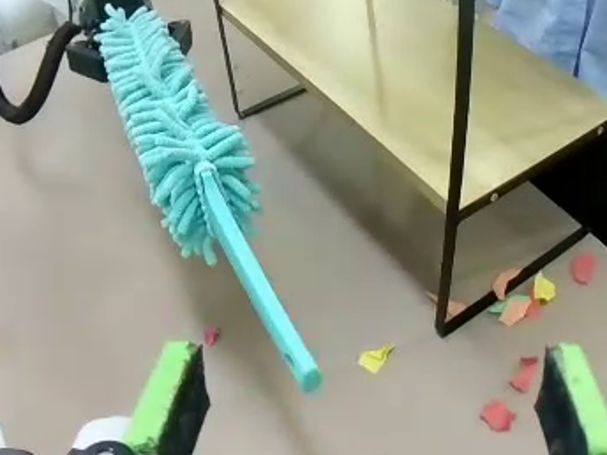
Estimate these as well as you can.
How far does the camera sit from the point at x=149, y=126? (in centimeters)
43.6 cm

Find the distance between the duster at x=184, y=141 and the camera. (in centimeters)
42.2 cm

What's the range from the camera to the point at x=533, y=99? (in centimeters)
51.6 cm

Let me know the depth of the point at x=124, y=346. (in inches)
23.0 in

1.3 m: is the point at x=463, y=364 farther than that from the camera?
no

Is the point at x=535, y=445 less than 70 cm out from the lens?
yes

